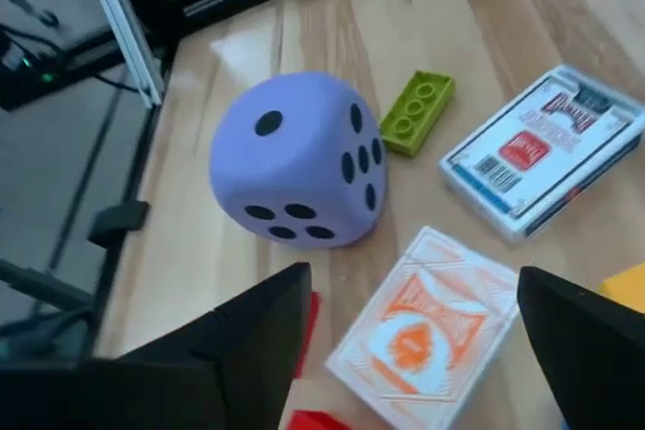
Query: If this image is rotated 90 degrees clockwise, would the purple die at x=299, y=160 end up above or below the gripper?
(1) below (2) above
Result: 2
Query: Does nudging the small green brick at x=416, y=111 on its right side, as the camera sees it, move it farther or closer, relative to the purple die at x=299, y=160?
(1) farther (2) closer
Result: 2
